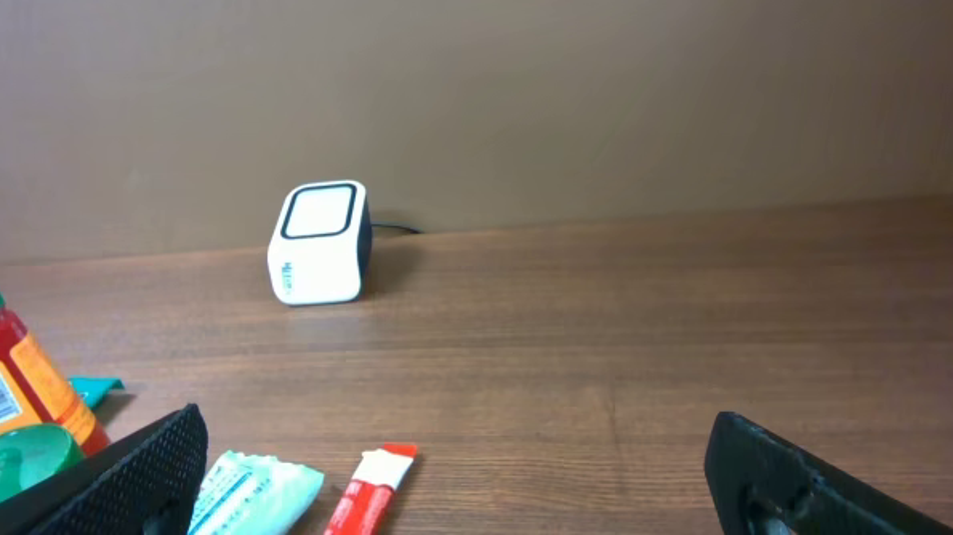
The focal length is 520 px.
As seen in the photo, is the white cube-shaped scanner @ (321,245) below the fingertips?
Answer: No.
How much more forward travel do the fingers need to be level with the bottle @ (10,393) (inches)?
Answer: 5.6 inches from the fingertips.
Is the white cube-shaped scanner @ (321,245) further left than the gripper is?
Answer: yes
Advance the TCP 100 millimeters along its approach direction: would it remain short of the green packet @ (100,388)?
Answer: yes
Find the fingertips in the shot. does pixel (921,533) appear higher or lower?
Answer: Pixel (921,533) is lower in the shot.
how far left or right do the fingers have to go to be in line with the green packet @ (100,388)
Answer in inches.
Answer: Should be 11.2 inches left.
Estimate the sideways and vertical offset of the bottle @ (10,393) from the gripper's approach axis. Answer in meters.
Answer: Aligning the claw with the bottle @ (10,393) in the end effector's frame takes 0.238 meters left and 0.114 meters down.
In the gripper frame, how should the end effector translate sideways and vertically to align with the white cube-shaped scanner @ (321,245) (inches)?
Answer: The gripper should go 5.3 inches left and 5.5 inches down.
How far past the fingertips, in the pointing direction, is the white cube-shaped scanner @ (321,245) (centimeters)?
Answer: 38.7 centimeters forward.
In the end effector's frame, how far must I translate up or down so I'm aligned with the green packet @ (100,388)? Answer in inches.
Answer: The up/down offset of the green packet @ (100,388) from the tool axis, in the gripper's frame, is 7.9 inches down.
